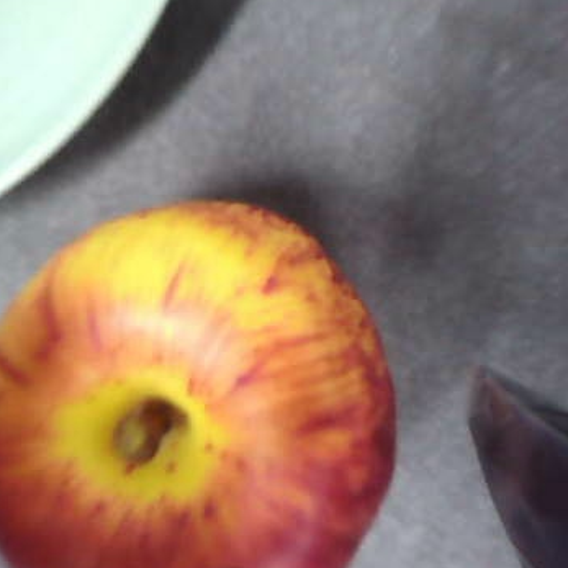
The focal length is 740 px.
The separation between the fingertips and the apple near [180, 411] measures 2.2 cm.
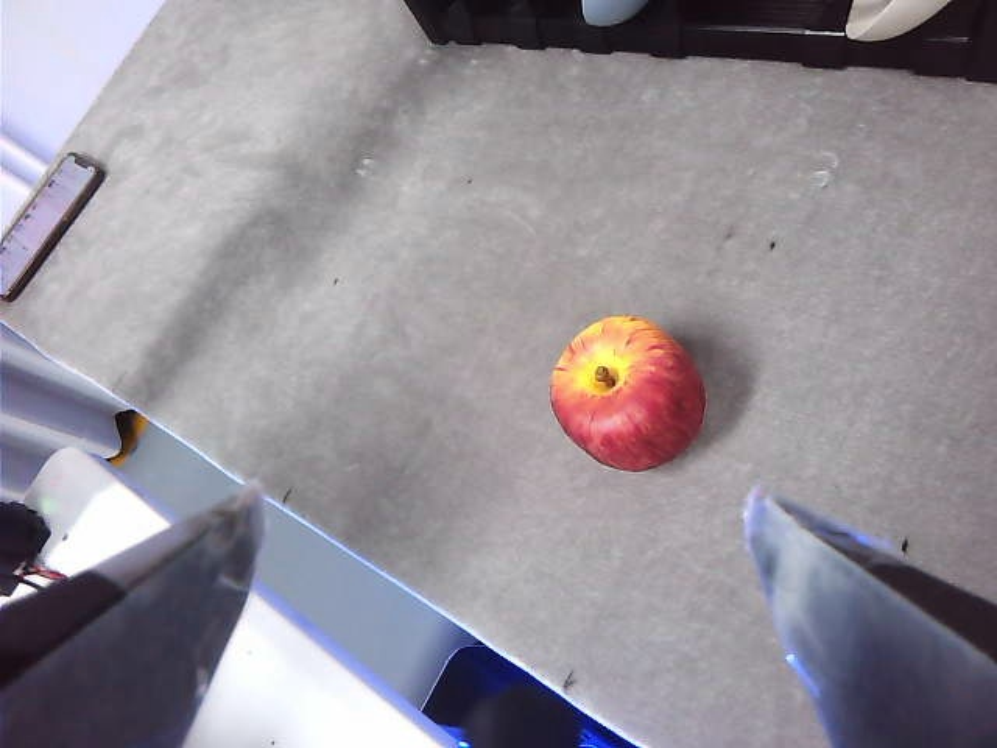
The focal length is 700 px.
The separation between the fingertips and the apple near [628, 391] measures 19.1 cm.
